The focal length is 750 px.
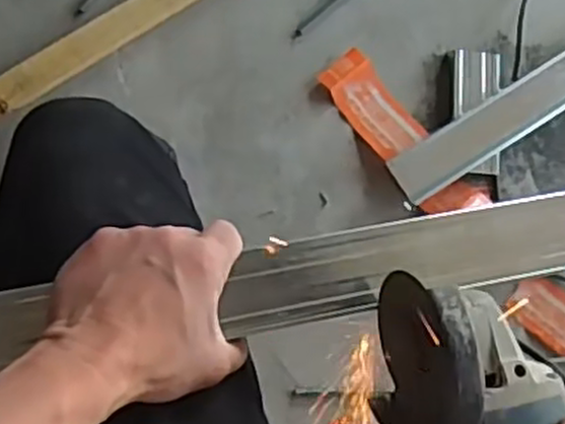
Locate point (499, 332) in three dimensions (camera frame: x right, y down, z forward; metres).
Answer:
(0.124, 0.067, 0.450)

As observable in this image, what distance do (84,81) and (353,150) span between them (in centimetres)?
26.3

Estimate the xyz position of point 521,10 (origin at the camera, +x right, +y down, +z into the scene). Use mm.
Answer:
(242, -205, 762)

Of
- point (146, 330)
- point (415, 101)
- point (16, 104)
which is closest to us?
point (146, 330)

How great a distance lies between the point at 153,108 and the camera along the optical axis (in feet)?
2.266

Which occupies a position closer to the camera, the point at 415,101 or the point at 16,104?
the point at 16,104

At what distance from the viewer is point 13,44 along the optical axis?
66.1 centimetres

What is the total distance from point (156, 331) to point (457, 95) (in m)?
0.432

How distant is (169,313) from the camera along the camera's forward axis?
0.430 m

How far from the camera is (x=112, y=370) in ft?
1.319

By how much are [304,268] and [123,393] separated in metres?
0.145

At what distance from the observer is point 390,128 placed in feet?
2.396

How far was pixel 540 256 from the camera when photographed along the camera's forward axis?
0.529 metres

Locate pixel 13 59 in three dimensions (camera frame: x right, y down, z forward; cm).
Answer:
(-24.4, -13.8, 66.0)

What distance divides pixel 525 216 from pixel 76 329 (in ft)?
1.002

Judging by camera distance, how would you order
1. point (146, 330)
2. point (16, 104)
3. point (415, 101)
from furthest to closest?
point (415, 101), point (16, 104), point (146, 330)

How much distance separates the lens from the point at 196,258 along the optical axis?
1.461 feet

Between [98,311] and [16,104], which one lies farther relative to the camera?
[16,104]

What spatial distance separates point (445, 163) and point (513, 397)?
32.6 cm

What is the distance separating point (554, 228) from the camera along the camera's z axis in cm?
53.3

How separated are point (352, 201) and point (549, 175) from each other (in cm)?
20.5

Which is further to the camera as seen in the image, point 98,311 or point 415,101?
point 415,101

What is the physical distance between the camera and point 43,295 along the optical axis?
0.452 m
